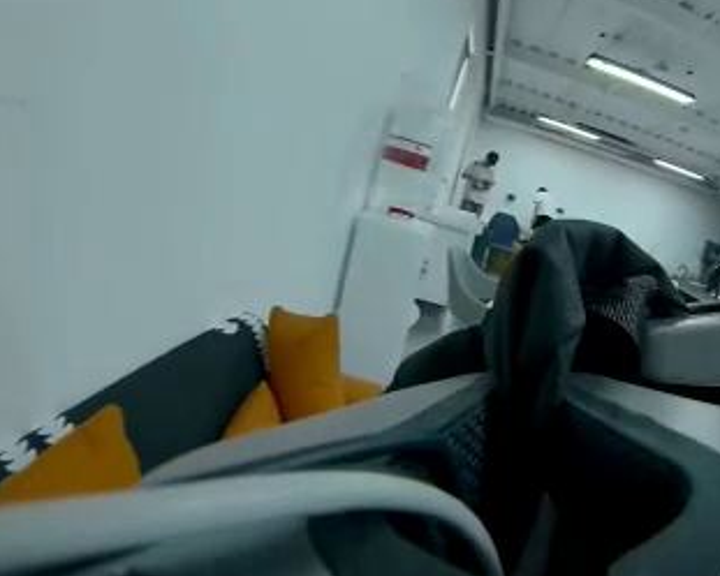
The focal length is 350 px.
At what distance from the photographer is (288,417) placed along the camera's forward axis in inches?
30.10

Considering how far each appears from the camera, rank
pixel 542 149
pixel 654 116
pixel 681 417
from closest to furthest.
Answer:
pixel 681 417 < pixel 654 116 < pixel 542 149

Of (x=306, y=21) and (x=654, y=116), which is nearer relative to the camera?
(x=306, y=21)

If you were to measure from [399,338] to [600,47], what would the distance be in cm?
352.3

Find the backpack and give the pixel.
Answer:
(545, 378)

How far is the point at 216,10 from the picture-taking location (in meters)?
0.47

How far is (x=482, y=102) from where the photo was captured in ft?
13.31

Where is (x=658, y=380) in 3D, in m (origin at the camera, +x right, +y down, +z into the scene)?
(0.115, 0.046, 0.109)

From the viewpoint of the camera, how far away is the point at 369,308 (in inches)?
57.37

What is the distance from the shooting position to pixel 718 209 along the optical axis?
2.87 meters

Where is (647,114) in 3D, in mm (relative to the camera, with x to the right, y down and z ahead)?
(3261, -2005, 2796)

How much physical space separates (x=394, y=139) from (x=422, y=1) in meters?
0.61

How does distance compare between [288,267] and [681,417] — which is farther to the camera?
[288,267]

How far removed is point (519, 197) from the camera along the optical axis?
413.0 cm

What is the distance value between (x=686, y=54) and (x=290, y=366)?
3719mm

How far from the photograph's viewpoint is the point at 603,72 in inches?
110.86

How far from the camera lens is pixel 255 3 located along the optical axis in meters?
0.52

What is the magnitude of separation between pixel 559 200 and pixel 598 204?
54.0 centimetres
